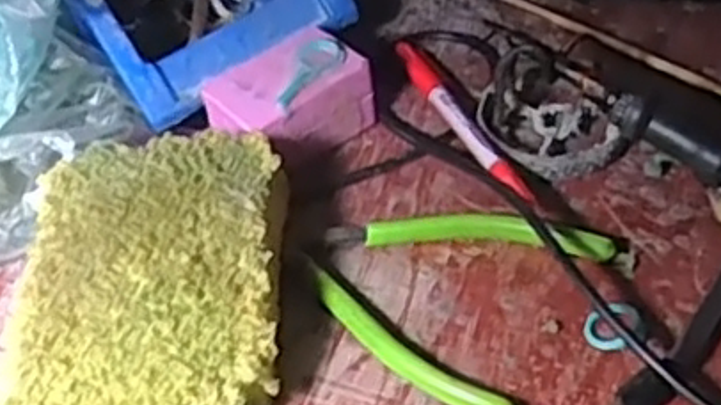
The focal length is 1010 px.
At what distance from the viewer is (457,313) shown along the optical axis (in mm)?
401

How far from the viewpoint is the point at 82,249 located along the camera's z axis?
38.0 centimetres

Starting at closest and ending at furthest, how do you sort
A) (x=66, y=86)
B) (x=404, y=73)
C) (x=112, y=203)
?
(x=112, y=203) < (x=66, y=86) < (x=404, y=73)

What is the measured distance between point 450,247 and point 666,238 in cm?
9.1

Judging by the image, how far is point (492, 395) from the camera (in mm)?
363

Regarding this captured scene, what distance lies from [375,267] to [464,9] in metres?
0.19

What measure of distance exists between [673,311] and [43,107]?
0.939 feet

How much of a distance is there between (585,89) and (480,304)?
4.25 inches

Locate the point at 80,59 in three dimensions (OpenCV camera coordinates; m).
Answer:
(-0.127, -0.065, 0.459)

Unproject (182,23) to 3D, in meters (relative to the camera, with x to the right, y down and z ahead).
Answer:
(-0.094, -0.094, 0.529)

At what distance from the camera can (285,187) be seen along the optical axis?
434 millimetres

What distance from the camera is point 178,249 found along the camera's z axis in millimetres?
377

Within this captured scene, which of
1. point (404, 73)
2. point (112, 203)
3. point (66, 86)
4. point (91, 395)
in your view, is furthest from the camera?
point (404, 73)

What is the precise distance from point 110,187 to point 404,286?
124mm

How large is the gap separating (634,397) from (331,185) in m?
0.17

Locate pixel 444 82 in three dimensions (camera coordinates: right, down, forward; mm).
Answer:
(42, -60, 499)

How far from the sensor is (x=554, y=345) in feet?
1.26

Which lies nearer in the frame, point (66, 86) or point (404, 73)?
point (66, 86)

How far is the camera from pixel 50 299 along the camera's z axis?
1.212ft

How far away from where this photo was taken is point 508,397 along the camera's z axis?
0.37 metres

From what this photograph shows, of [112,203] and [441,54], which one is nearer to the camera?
[112,203]

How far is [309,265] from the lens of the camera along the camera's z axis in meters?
0.41
